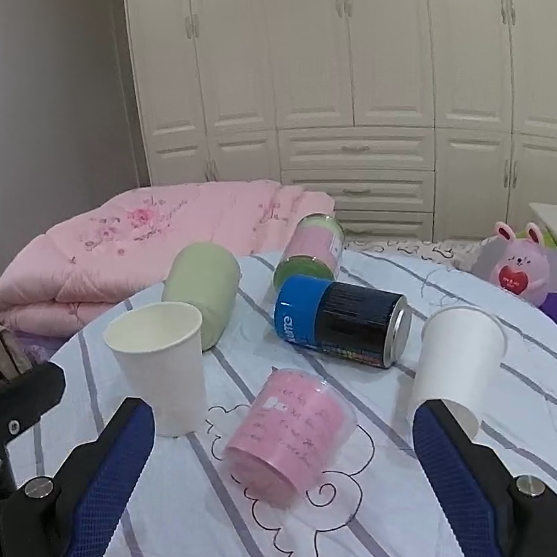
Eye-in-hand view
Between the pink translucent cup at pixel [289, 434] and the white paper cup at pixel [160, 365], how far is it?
96 mm
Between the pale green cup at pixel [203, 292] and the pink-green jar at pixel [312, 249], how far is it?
126 mm
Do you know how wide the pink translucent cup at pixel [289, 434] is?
59 mm
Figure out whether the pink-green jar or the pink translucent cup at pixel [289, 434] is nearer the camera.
the pink translucent cup
